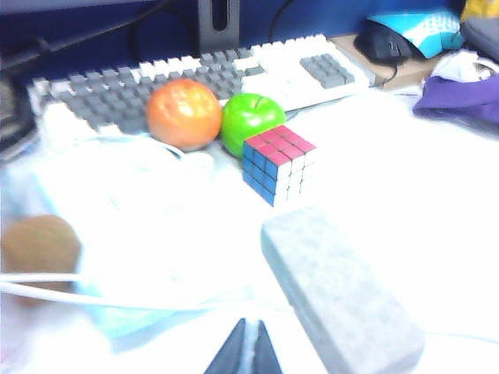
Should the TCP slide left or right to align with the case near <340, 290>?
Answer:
Right
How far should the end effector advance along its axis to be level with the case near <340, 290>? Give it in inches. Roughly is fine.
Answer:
About 6 inches
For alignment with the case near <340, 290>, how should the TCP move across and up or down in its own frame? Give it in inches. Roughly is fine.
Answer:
2 inches to the right / 6 inches down
